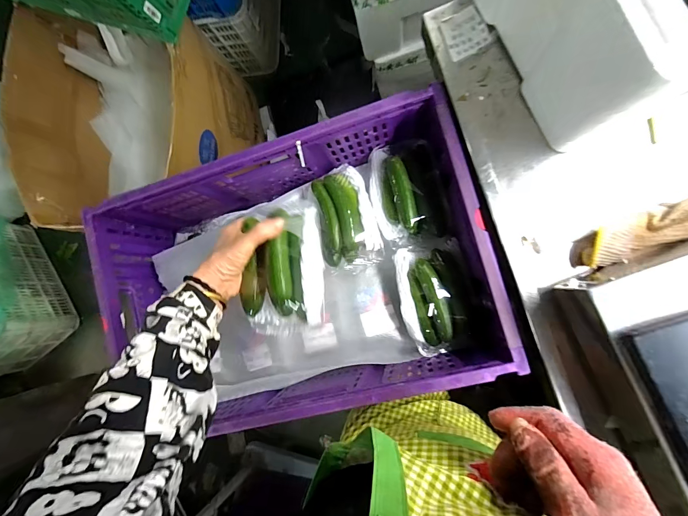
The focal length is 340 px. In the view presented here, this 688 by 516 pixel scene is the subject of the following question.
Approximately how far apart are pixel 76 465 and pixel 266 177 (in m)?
0.457

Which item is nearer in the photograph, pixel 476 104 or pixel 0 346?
pixel 476 104

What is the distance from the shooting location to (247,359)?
631 millimetres

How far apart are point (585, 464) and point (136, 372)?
372 millimetres

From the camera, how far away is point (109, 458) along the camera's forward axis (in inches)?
10.45

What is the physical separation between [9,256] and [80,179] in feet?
2.151

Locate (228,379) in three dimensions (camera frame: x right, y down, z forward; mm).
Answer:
(-218, 230, 637)

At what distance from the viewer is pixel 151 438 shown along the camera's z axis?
0.300m

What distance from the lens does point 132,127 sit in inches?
46.95

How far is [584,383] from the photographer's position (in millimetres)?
401

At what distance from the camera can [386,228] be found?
1.870ft

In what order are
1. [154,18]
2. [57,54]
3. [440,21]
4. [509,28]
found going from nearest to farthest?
[509,28], [440,21], [154,18], [57,54]

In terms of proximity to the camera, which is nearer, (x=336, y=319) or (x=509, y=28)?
(x=509, y=28)

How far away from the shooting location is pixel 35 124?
92.4 centimetres

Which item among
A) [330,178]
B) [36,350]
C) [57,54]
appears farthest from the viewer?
[36,350]

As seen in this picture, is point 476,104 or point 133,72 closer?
point 476,104

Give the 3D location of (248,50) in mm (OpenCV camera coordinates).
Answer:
(-351, -763, 1239)

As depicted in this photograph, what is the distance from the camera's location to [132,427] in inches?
11.72

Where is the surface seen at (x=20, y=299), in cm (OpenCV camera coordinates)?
(-129.6, 16.7, 134.6)

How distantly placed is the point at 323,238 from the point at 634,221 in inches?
16.37

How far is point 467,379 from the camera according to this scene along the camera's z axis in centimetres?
42.6

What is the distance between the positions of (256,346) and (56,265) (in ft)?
4.733

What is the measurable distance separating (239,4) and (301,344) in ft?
3.628
